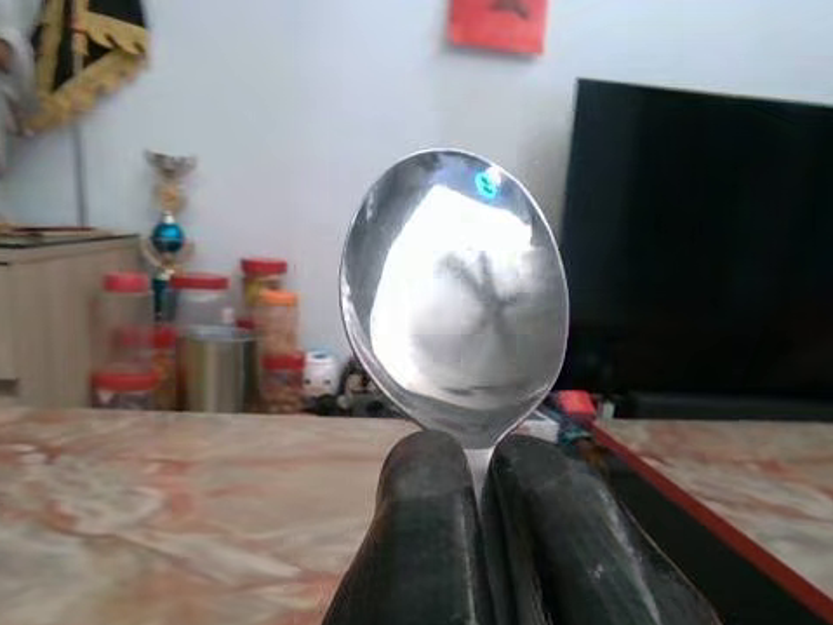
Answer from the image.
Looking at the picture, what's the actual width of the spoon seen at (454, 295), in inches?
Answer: About 1.9 in
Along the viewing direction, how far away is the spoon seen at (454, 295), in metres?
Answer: About 0.121 m
